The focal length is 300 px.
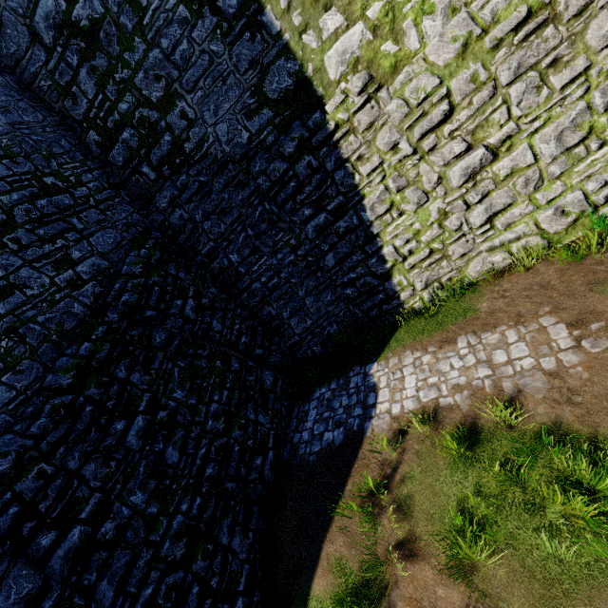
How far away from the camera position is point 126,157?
873 cm

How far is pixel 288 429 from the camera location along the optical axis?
8.02 metres

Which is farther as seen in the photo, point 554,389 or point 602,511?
point 554,389

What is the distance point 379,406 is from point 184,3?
383 inches

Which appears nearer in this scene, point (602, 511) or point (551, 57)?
point (602, 511)

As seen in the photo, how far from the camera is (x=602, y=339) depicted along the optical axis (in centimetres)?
480

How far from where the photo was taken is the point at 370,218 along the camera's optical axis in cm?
776

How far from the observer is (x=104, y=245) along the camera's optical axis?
7777 millimetres

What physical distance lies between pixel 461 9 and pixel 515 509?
862cm

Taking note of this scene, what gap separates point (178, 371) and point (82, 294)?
273cm

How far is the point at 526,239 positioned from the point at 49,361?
10323 mm

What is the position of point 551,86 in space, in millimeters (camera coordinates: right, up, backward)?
(4818, 4226, -5918)

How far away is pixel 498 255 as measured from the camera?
7.28m

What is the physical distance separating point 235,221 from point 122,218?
3.14 metres

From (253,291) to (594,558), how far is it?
8280mm

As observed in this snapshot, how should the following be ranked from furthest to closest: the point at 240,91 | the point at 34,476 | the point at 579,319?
the point at 240,91
the point at 579,319
the point at 34,476

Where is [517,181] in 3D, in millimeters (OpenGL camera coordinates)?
(4631, 2651, -6602)

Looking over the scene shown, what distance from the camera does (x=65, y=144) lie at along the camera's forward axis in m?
8.21

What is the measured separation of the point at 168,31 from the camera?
6.91 metres

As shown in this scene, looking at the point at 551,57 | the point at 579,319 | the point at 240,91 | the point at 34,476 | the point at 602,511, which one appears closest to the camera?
the point at 602,511

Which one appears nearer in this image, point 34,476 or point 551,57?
point 34,476

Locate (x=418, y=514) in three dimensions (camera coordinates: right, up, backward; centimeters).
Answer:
(180, -331, -478)

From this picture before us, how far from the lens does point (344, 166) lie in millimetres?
7520
